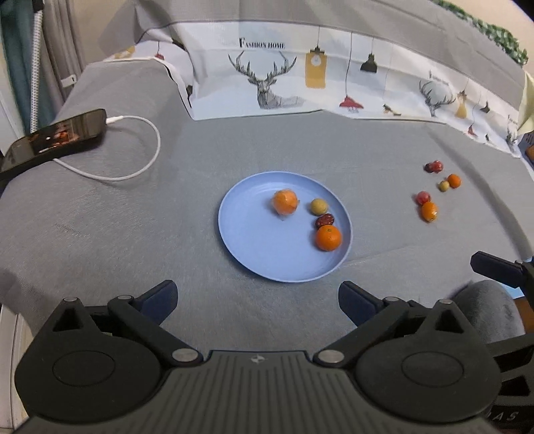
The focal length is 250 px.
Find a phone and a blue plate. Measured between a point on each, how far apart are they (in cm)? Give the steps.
Phone: at (56, 133), depth ~ 21.4 cm
Blue plate: at (240, 240), depth ~ 34.0 cm
Offset in the image plane ~ 26.2 cm
Depth offset = 34.0 - 21.4 = 12.6 cm
Total distance = sqrt(offset in the image plane**2 + depth offset**2) = sqrt(26.2**2 + 12.6**2) = 29.1 cm
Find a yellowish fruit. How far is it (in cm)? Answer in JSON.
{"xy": [318, 206], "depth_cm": 37.6}
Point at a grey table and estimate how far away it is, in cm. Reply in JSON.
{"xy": [166, 207], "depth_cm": 30.5}
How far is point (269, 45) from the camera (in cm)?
53.7
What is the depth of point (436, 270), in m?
0.337
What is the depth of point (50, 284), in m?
0.150
